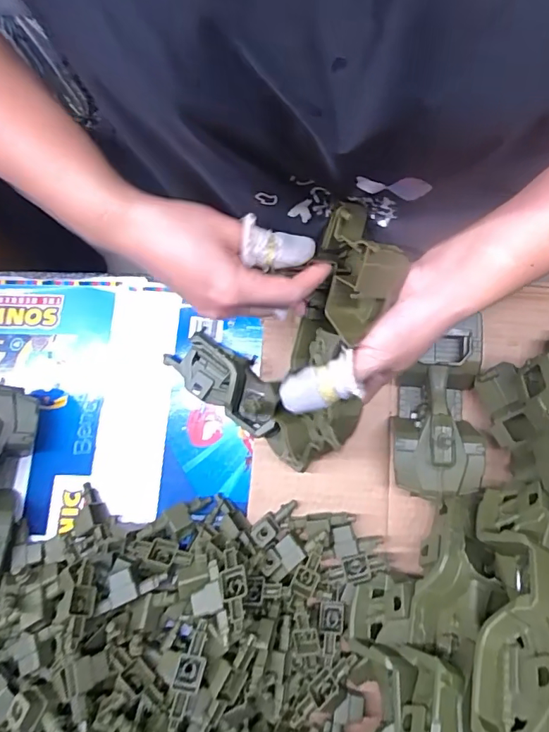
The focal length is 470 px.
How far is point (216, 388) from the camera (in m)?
0.445
